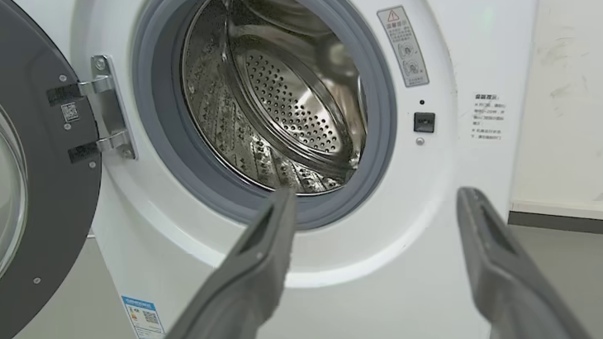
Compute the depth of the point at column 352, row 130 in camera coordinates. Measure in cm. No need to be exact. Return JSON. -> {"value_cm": 88}
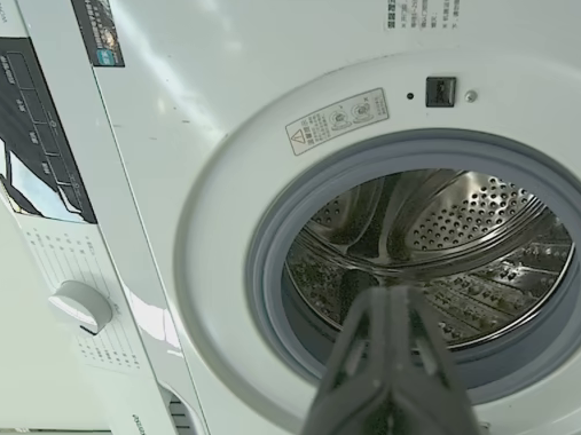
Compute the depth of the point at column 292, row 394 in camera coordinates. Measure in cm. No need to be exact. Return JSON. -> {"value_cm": 63}
